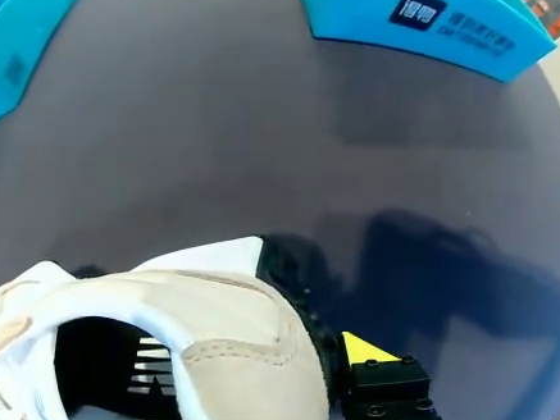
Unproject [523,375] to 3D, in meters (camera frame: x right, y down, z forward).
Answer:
(0.322, 0.220, 0.197)

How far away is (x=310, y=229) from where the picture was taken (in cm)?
21.5

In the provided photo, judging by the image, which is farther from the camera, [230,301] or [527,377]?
[527,377]

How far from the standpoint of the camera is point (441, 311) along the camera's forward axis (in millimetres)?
209

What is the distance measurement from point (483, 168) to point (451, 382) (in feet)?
0.82

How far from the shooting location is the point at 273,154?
0.23 meters

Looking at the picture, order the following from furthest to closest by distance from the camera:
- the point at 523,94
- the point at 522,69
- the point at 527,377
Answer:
the point at 523,94
the point at 522,69
the point at 527,377

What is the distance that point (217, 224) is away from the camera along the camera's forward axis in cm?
20.8

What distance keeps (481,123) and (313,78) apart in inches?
9.17

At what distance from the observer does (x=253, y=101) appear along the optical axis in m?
0.24

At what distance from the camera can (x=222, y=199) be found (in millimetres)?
214

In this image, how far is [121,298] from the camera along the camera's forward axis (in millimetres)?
74

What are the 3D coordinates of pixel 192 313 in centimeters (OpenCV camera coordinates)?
(-2.6, 2.9, 7.1)

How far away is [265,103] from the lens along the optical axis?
239 mm

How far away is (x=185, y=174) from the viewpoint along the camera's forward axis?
21.5cm

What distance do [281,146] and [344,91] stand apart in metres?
0.10

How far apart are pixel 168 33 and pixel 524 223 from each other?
511mm

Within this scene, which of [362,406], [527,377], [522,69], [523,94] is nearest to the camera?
[362,406]

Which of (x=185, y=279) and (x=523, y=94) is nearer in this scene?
(x=185, y=279)

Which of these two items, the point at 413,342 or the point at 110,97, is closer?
the point at 413,342

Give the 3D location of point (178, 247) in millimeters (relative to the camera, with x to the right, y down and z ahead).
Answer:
(-80, 28, 201)

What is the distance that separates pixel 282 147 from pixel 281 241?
80 mm

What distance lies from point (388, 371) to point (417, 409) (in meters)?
0.02
